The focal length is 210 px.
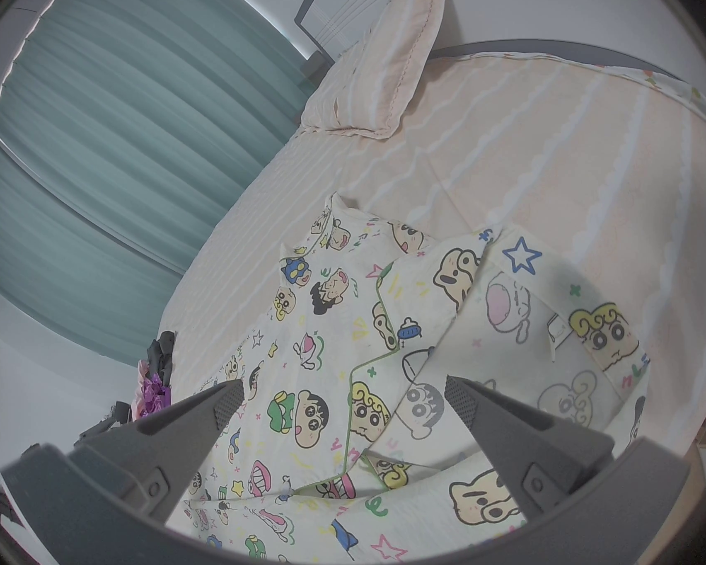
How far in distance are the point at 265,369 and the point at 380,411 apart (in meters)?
0.176

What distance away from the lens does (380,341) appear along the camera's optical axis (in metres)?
0.185

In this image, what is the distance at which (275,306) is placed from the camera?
29.2 centimetres

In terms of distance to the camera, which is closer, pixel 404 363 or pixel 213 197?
pixel 404 363

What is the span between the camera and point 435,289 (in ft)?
0.536

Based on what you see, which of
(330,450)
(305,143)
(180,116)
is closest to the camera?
(330,450)

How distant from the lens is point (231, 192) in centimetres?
125.1

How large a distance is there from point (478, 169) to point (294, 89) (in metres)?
1.512

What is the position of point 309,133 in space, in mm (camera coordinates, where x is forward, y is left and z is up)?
(706, 161, 572)

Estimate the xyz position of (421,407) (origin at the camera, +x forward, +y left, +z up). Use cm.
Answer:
(14.3, -5.2, -9.3)

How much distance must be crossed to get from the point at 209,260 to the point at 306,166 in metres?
0.625

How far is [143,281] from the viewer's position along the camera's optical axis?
1257 millimetres

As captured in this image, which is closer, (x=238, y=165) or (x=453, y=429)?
(x=453, y=429)

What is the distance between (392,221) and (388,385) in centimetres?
15.8

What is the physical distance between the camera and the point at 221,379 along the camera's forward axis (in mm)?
320

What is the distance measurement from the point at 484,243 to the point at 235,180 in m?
1.543

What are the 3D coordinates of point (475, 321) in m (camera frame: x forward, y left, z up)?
(0.149, -0.093, -0.029)

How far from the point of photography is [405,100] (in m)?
0.337

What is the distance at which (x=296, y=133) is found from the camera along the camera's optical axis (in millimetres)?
923

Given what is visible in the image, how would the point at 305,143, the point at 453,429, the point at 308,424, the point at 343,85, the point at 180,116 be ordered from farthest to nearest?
the point at 180,116 → the point at 305,143 → the point at 343,85 → the point at 308,424 → the point at 453,429

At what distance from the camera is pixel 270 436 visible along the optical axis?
0.206m

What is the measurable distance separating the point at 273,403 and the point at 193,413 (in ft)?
0.682
